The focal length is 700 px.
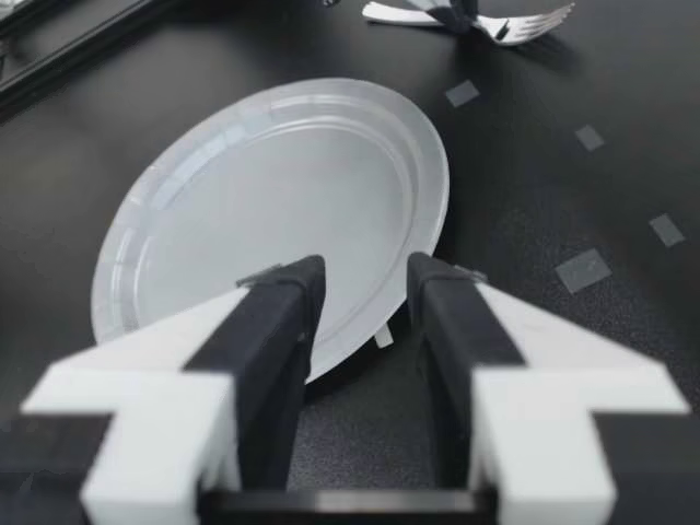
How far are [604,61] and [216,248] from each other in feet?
0.899

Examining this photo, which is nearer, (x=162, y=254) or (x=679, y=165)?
(x=679, y=165)

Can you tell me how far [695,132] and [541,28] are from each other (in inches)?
5.46

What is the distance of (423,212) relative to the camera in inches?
15.35

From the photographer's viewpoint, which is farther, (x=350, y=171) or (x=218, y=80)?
(x=218, y=80)

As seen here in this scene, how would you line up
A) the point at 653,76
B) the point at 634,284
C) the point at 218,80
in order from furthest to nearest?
the point at 218,80, the point at 653,76, the point at 634,284

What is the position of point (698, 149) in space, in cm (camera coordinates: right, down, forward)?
(18.4, -6.5, 36.4)

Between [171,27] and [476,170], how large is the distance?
0.417 m

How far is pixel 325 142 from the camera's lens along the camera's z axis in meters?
0.487

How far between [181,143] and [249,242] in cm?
13.1

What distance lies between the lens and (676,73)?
15.74 inches

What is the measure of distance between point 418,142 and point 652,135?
13.3 centimetres

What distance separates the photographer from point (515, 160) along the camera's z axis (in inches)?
16.16

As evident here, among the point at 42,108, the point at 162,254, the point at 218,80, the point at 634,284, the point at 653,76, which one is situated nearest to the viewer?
the point at 634,284

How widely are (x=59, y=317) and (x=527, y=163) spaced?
0.337 metres

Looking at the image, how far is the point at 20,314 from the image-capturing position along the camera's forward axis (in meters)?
0.521

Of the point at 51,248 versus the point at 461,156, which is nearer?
the point at 461,156

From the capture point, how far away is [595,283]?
1.125 ft

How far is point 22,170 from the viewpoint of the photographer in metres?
0.651

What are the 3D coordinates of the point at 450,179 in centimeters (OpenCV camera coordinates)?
(6.3, -5.6, 42.2)

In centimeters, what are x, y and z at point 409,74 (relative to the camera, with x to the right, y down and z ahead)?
(4.5, -14.1, 49.7)

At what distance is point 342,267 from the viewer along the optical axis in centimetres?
41.2

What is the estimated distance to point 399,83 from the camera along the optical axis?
0.495 metres
